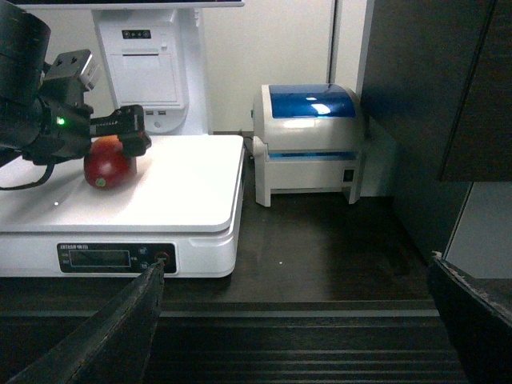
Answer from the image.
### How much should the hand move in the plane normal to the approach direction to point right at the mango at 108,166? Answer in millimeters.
Aligning the claw with the mango at 108,166 in the tool frame takes 188 millimeters to the left and 83 millimeters down.

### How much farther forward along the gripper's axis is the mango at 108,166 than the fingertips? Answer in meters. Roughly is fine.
Around 0.26 meters forward.

